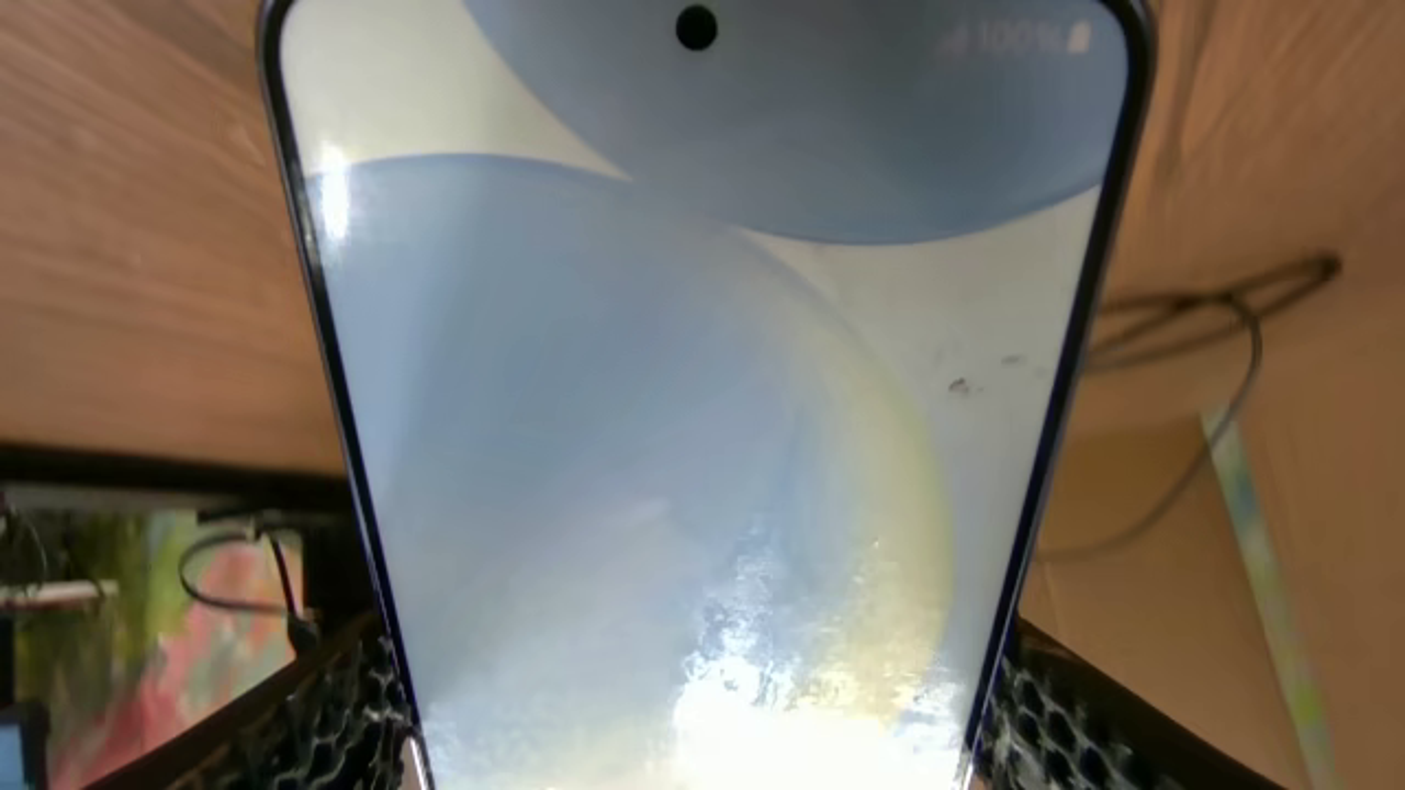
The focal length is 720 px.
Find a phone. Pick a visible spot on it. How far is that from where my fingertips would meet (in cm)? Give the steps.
Where the fingertips would meet: pixel (697, 649), depth: about 9.5 cm
Phone: pixel (705, 233), depth: about 6.6 cm
Forward = object depth - fingertip depth = 6.6 - 9.5 = -2.9 cm
Right of the fingertips: about 0.1 cm
Down from the fingertips: about -4.9 cm
Straight-line distance = sqrt(forward^2 + right^2 + down^2) = sqrt((-2.9)^2 + 0.1^2 + (-4.9)^2) = 5.7 cm
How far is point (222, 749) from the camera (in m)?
0.06
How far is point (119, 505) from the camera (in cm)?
41.1
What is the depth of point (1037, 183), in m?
0.06
